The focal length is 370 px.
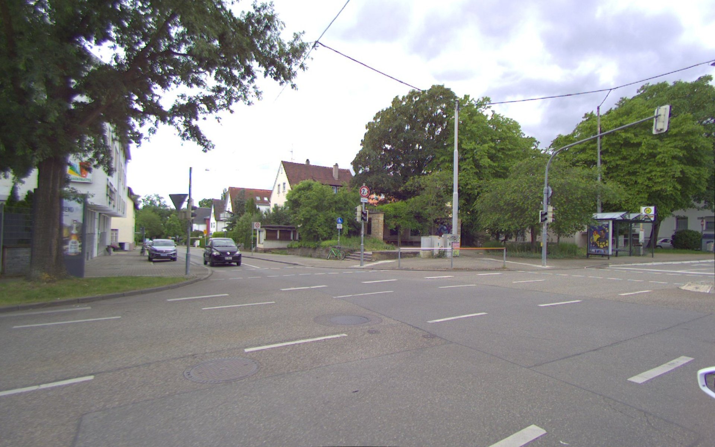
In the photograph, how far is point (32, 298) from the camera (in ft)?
25.5

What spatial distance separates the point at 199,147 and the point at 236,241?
130ft

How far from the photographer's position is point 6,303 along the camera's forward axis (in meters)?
7.26

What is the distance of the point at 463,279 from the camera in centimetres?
1217

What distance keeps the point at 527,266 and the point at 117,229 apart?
55.2m

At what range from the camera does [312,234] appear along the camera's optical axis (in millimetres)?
32939

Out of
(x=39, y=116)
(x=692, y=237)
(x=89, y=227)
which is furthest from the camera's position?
(x=692, y=237)

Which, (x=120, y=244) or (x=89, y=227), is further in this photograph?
(x=120, y=244)

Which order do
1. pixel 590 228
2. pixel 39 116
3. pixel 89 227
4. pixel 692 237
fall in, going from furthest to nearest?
pixel 692 237 > pixel 89 227 > pixel 590 228 > pixel 39 116

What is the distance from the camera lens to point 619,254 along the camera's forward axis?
75.5 feet

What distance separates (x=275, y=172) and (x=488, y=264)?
41.0 m

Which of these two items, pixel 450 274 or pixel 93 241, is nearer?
pixel 450 274

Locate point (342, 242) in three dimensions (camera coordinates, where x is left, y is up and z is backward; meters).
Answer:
(1.29, -1.11, -26.21)

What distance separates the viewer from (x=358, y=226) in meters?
33.3

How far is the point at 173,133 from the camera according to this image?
41.7 ft

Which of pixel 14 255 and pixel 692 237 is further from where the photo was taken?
pixel 692 237

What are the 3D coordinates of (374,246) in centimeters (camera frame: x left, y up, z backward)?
(-106, -143, -2762)

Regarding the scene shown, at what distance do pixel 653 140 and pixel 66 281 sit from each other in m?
36.1

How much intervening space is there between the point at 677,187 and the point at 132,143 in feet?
125

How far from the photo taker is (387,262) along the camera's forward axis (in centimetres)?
1908

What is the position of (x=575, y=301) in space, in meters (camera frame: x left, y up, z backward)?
(-4.77, -1.59, -8.11)

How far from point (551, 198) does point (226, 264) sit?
19.1 m

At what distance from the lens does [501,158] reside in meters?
40.4
